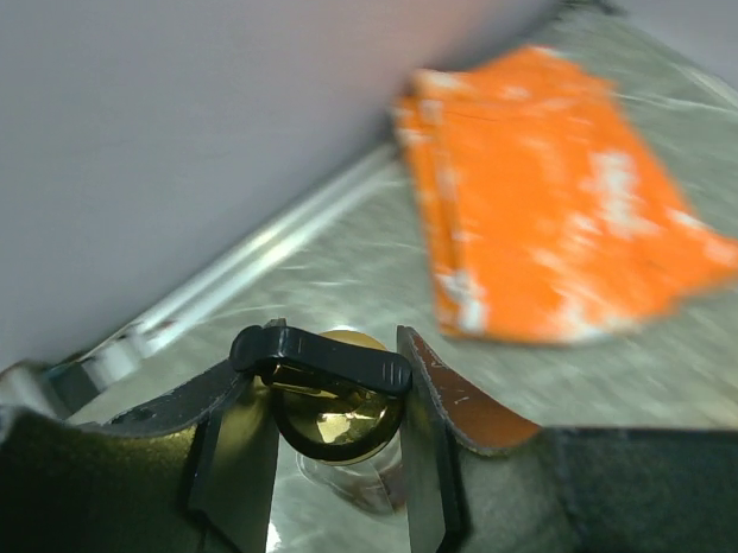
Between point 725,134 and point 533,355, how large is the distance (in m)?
0.342

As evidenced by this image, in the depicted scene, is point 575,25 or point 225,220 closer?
point 225,220

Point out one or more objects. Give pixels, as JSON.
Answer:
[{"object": "gold cap", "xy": [341, 411]}]

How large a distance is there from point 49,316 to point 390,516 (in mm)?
400

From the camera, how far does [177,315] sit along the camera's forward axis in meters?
0.412

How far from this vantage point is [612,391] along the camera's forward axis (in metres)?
0.397

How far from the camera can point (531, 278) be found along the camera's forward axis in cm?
39.3

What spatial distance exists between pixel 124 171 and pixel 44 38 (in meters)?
0.097

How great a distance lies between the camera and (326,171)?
1.560 feet

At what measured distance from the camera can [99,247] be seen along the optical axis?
1.076 feet

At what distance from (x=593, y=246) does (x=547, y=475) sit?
0.421 meters

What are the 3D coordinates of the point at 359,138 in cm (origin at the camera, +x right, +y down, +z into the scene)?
(-1.0, -14.1, 47.4)

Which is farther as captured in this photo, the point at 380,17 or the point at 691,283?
the point at 691,283

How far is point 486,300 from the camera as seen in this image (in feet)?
1.203

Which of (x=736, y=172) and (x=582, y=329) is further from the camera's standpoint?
(x=736, y=172)

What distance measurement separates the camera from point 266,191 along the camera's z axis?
0.427 m

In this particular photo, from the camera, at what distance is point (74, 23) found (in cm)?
20.8

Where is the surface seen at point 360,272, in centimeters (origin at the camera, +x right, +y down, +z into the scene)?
(-0.8, -0.4, 42.1)
